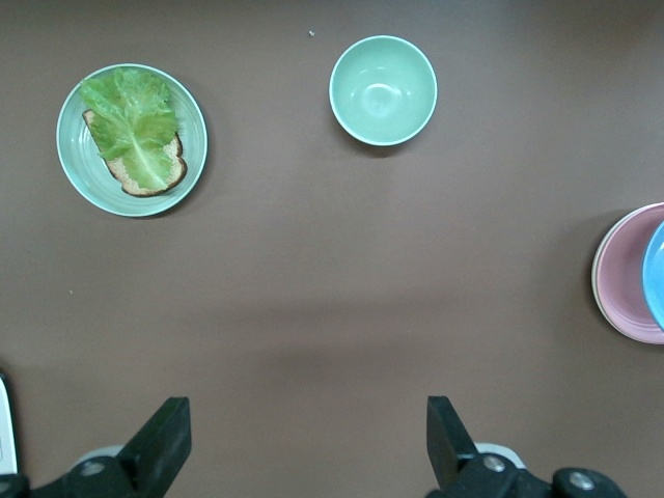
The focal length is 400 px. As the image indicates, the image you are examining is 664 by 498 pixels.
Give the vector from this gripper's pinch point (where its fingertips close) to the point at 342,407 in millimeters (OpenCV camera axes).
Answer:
(21, 162, 420)

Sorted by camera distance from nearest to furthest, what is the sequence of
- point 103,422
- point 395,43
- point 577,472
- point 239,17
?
point 577,472 → point 395,43 → point 239,17 → point 103,422

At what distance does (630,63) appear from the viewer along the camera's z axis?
1.802 feet

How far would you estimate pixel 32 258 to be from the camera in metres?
0.57

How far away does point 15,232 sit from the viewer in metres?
0.56

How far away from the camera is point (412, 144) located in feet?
1.83

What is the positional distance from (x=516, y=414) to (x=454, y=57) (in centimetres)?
51.7

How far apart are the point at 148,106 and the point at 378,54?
30.7cm

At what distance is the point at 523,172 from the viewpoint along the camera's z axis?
1.839 feet

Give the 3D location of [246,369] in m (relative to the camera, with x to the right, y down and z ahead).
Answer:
(-0.128, 0.168, 0.580)

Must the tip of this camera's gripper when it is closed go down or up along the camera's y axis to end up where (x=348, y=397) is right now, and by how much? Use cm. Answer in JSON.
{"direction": "down", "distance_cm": 14.8}

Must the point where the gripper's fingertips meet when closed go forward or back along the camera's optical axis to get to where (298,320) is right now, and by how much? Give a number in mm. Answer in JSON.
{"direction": "forward", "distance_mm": 411}

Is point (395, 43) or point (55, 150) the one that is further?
point (55, 150)

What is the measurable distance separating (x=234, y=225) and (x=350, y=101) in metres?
0.23

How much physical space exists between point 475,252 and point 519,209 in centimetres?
8.6

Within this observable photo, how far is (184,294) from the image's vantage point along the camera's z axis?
57.2 cm

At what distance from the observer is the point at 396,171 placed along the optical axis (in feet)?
1.84

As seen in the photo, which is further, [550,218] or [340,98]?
[550,218]

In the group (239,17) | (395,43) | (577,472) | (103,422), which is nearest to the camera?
(577,472)

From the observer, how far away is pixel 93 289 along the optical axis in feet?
1.88

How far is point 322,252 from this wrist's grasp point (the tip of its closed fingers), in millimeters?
409

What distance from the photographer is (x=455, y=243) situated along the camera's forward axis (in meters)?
0.57

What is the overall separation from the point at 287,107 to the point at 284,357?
0.35 m

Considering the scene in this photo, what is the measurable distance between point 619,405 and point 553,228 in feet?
0.92

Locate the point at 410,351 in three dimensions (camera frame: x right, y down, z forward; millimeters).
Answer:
(108, 141, 579)

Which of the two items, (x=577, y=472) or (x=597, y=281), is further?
(x=597, y=281)

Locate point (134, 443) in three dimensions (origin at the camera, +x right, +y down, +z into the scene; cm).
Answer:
(-5.9, 5.5, 11.6)
